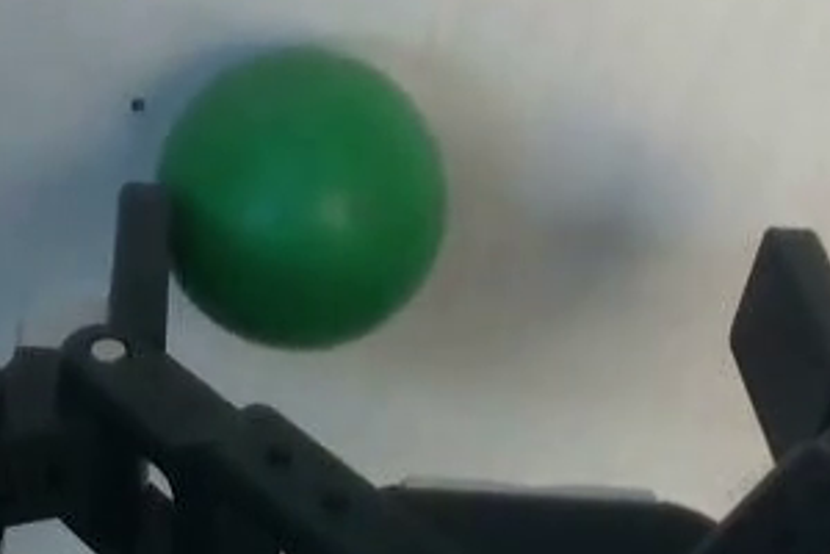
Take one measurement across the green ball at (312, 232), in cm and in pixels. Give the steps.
Physical size ≈ 4.3 cm
Edges: (277, 48), (334, 344)
Size in the image = √((334 − 277)² + (344 − 48)²) = 301 px
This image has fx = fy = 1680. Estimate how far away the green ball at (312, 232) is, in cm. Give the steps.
Depth = focal length × physical size ÷ size in the image = 1680 × 4.3 ÷ 301 = 24.0 cm
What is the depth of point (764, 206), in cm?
27.8
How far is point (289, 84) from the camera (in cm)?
23.4
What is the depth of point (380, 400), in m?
0.307
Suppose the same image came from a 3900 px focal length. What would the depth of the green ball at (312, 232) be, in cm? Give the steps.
Depth = focal length × physical size ÷ size in the image = 3900 × 4.3 ÷ 301 = 55.7 cm
